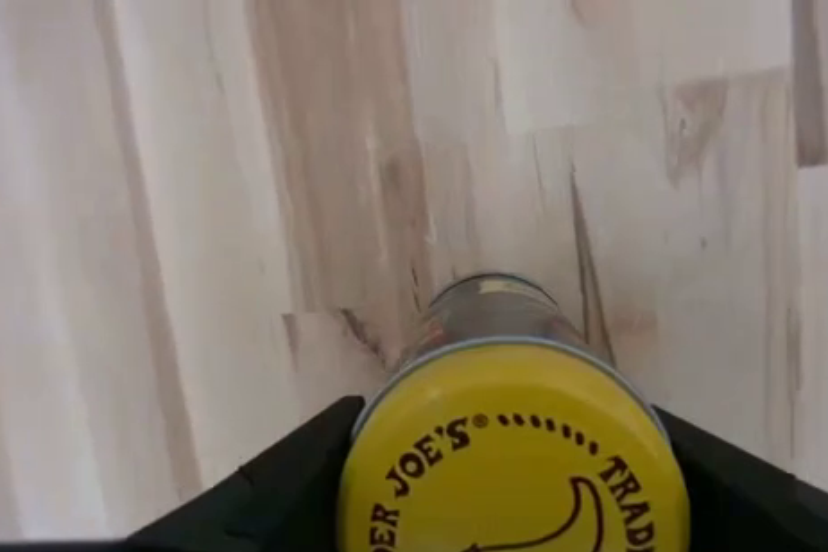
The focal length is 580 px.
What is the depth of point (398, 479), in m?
0.076
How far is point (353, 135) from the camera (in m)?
0.200
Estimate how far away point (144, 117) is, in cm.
20.9
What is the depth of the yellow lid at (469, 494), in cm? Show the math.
Actual size ≈ 4.5 cm
Edges: (341, 494), (685, 494)
Size in the image = 685 - 341 = 344 px
Distance = focal length * actual size / size in the image = 580 * 4.5 / 344 = 7.6 cm
